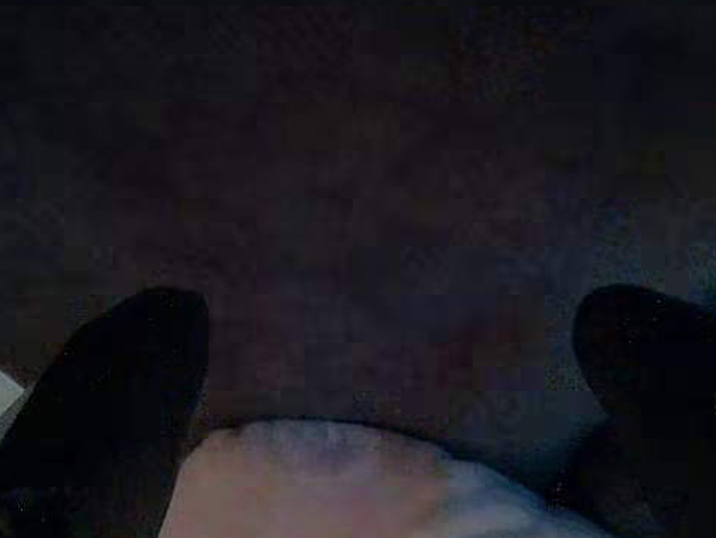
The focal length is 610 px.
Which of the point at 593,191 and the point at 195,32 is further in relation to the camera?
the point at 593,191

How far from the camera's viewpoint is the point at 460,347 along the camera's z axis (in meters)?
0.169

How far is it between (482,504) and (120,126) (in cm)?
15.1

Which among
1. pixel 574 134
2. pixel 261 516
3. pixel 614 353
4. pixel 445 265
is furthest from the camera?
pixel 261 516

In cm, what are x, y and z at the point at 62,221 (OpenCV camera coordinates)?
(-6.9, -1.1, 14.0)

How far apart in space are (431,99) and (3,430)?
0.286 feet

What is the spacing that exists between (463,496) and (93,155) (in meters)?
0.144

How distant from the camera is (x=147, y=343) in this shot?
81 mm

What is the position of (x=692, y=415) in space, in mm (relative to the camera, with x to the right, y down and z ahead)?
(40, 17, 71)

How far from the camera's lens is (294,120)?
0.387 feet

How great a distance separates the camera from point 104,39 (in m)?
0.105

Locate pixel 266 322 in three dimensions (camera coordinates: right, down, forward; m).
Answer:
(-0.025, 0.015, 0.165)

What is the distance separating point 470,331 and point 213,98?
0.299 feet

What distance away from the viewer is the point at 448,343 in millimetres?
168

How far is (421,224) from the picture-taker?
13.9 centimetres

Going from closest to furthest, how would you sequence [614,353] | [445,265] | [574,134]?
[614,353], [574,134], [445,265]

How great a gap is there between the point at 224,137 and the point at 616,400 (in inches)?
3.37

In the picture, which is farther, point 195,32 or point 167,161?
point 167,161

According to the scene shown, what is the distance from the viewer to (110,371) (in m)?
0.072

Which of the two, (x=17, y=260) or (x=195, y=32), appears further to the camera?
(x=17, y=260)

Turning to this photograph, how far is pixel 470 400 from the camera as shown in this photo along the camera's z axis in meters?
0.185

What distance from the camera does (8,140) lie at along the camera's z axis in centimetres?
12.3

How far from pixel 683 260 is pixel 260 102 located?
4.12 inches
